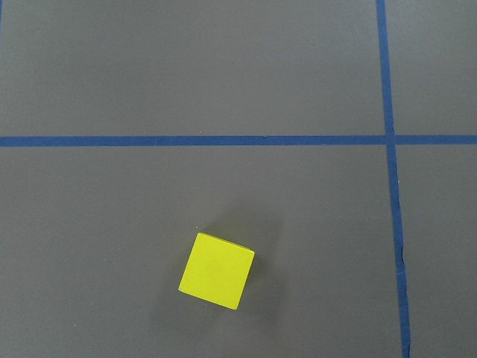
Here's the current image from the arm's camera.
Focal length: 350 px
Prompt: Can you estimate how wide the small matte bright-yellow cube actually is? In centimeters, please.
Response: About 5.0 cm.

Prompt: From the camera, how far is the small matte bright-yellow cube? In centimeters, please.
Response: About 28.7 cm.

